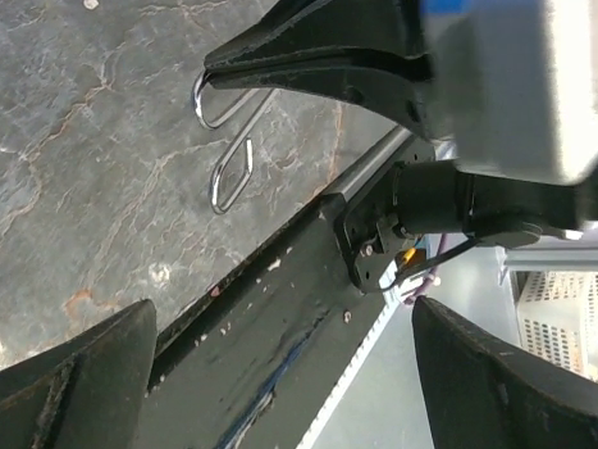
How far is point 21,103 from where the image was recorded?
7.76 inches

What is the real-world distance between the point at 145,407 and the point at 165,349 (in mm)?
29

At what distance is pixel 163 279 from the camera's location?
0.25 metres

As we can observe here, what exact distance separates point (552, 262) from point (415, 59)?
0.67 metres

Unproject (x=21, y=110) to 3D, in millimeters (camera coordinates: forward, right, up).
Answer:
(197, -110, 45)

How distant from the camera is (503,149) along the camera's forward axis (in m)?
0.10

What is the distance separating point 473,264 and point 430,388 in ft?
1.76

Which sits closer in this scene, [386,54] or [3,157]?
[386,54]

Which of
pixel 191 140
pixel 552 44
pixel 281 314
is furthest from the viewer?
pixel 281 314

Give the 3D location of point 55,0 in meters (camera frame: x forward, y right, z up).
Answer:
(0.211, -0.102, 0.094)

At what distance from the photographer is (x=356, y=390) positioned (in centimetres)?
39.2

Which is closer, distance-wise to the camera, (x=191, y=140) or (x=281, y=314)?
(x=191, y=140)

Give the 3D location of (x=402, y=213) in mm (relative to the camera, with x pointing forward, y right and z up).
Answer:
(427, 87, 9)

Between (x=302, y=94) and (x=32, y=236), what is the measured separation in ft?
0.70

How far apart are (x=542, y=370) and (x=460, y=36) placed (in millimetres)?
61

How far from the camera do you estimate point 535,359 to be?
0.10m

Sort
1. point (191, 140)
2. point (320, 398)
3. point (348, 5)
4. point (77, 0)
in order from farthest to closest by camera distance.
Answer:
point (320, 398)
point (191, 140)
point (77, 0)
point (348, 5)

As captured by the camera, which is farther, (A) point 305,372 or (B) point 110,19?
(A) point 305,372

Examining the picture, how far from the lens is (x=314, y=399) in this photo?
34.1 centimetres

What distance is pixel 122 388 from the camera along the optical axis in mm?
116

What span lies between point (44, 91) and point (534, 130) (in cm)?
19.0

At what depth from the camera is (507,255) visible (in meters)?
0.76

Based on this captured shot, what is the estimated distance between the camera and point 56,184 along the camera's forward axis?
0.21 metres
